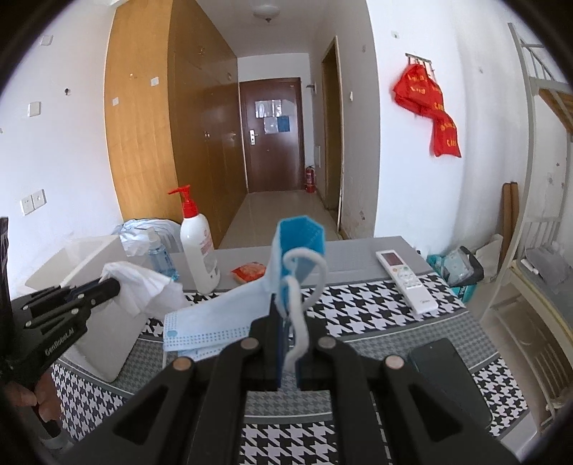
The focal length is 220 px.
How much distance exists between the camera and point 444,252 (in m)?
1.46

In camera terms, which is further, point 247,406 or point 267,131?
point 267,131

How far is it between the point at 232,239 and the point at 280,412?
2166mm

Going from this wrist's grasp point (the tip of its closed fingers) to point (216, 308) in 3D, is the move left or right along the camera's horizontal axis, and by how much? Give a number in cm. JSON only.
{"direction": "left", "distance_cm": 5.3}

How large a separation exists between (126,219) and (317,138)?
2.78m

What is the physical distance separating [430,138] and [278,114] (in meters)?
2.84

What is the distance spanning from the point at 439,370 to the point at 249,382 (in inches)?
10.71

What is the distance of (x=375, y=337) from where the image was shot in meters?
0.28

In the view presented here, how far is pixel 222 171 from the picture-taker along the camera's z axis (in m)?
2.33

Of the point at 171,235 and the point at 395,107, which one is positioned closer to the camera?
the point at 395,107

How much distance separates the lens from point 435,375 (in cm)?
19.0

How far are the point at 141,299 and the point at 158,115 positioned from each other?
142.0 cm

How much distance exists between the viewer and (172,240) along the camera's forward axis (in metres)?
1.28

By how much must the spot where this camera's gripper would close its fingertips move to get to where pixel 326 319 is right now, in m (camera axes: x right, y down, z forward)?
(0.060, 0.081, 0.194)

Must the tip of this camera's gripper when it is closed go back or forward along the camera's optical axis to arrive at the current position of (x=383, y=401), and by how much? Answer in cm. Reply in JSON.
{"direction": "back", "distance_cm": 7.7}

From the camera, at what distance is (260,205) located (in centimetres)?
320.3

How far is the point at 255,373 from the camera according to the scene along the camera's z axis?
0.212ft

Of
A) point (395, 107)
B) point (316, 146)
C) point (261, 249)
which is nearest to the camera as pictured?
point (261, 249)

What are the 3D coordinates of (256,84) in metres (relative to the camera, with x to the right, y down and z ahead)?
(-0.503, -2.662, 2.955)

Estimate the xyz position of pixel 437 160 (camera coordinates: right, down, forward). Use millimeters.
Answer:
(984, -547, 1111)

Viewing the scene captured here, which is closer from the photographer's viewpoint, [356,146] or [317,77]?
[356,146]

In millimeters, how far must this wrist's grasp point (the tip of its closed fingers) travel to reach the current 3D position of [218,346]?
60

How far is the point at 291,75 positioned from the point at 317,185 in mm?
2007

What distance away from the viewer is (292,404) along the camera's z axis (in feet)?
0.67

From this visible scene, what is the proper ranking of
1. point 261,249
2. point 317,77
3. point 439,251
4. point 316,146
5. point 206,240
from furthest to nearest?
point 316,146
point 317,77
point 439,251
point 261,249
point 206,240

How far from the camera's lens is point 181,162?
1318 mm

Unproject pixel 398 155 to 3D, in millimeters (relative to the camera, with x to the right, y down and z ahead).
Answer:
(669, -530, 1115)
